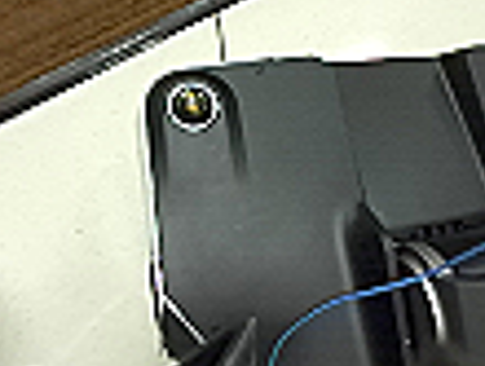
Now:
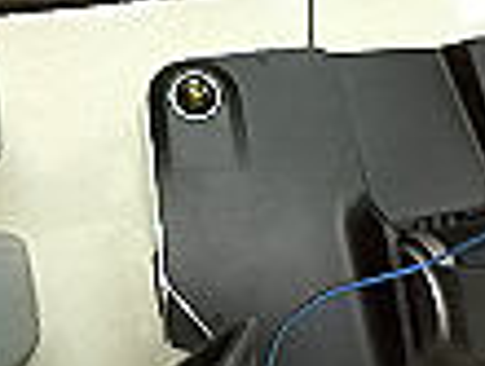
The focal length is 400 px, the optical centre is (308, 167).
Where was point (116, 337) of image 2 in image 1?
out of view
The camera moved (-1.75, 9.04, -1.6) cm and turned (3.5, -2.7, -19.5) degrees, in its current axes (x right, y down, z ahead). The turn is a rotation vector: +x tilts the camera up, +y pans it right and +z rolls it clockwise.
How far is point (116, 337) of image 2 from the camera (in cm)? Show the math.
In image 1: out of view, so can't triangulate
Depth: about 64.4 cm
